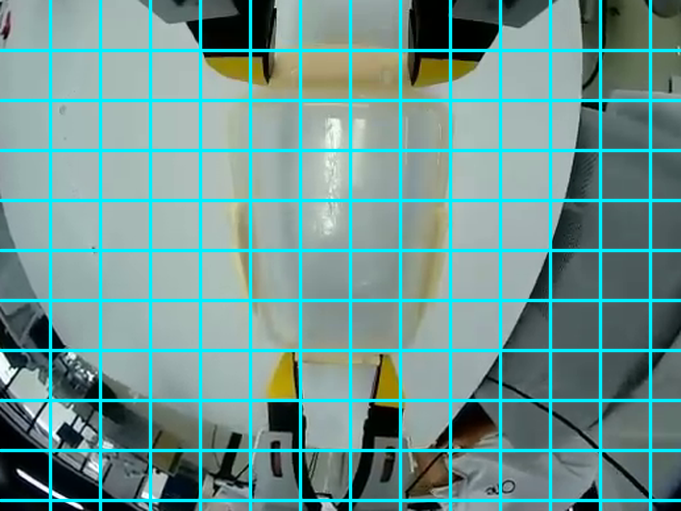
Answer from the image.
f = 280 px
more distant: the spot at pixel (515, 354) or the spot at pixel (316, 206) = The spot at pixel (515, 354)
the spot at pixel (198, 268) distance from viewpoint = 28.3 centimeters
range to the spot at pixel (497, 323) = 29.0 centimeters
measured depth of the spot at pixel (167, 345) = 38.1 centimeters
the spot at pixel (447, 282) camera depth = 26.3 centimeters
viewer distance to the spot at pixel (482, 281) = 26.0 centimeters
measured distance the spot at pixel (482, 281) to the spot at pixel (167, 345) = 46.4 centimeters
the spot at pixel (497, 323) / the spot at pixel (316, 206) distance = 25.6 centimeters
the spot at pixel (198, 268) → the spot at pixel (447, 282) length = 26.6 centimeters
